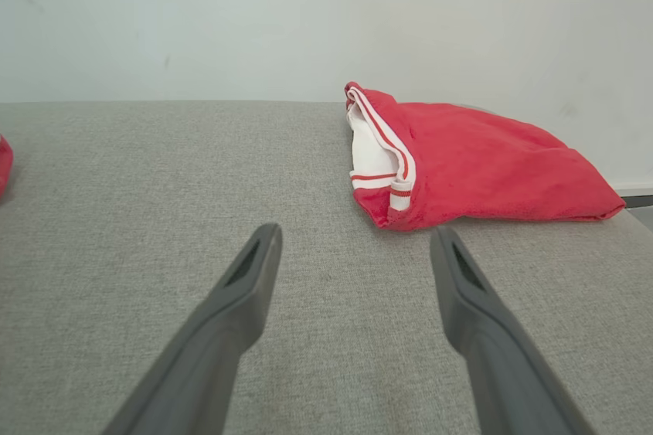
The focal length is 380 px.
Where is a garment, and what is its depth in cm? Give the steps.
Location: (455, 161)
Endpoints: (352, 151), (618, 211)
Size in the image = √((618 - 352)² + (211 - 151)²) = 273 px
Physical size ≈ 21.4 cm
Distance from the camera = focal length · physical size / size in the image = 380 · 21.4 / 273 = 29.8 cm
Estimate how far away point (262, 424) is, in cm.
15.6
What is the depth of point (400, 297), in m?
0.208
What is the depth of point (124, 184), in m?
0.261
